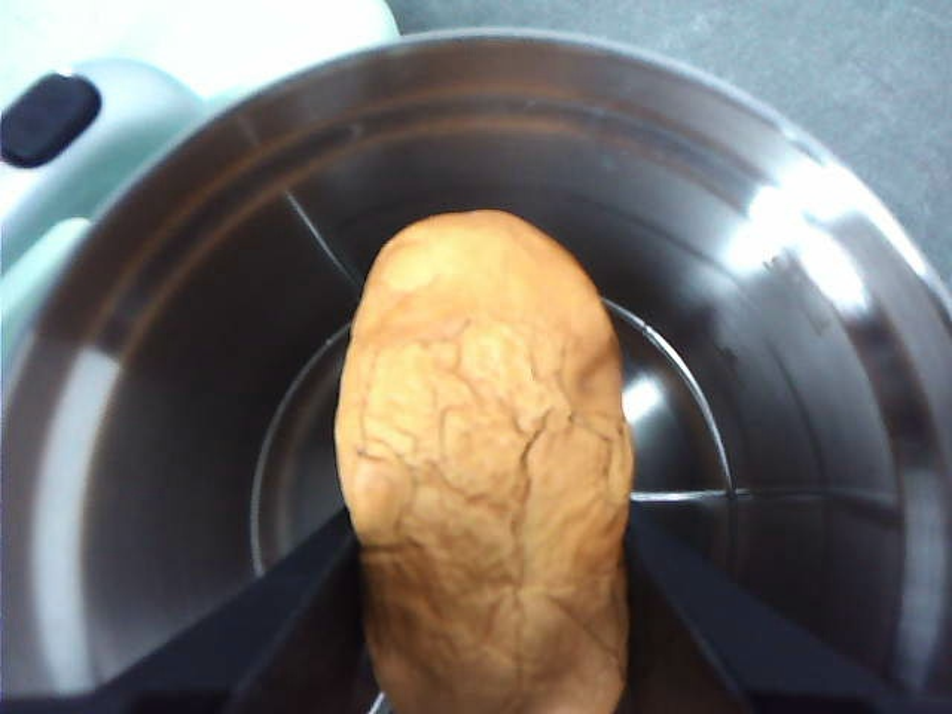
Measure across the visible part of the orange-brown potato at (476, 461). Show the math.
Physical size ≈ 4.6 cm
Edges: (336, 461), (632, 461)
Apparent size = 632 - 336 = 296 px
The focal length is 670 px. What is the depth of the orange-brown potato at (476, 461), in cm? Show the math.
Distance from the camera = focal length × physical size / apparent size = 670 × 4.6 / 296 = 10.4 cm
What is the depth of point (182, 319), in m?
0.130
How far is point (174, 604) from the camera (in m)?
0.132
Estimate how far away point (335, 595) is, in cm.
9.4
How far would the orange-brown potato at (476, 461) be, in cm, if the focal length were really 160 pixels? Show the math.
Distance from the camera = focal length × physical size / apparent size = 160 × 4.6 / 296 = 2.5 cm
